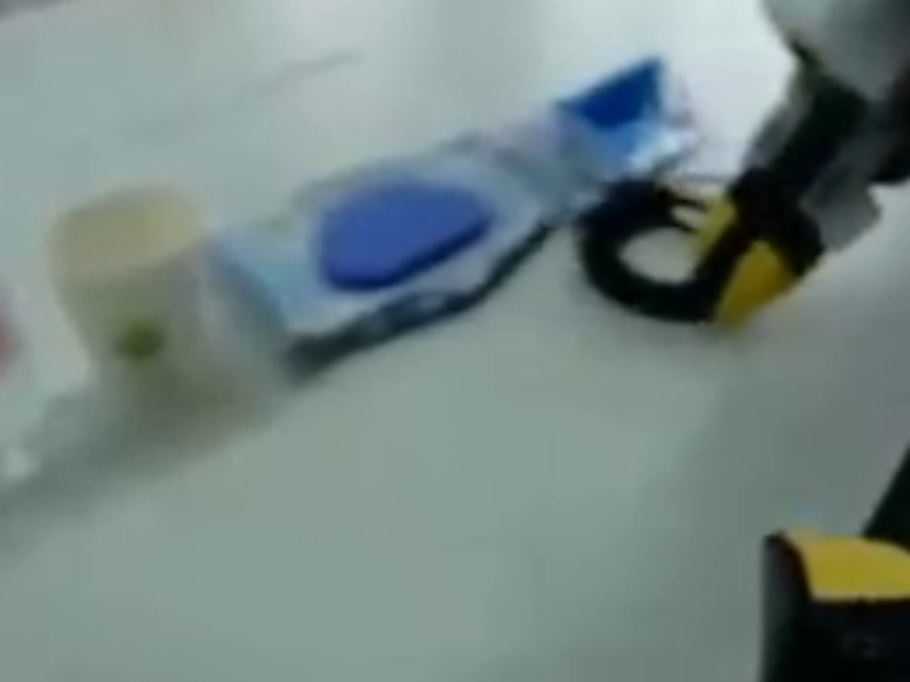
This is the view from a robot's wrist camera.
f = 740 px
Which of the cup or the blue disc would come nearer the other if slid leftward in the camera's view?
the blue disc
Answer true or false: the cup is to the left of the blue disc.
true
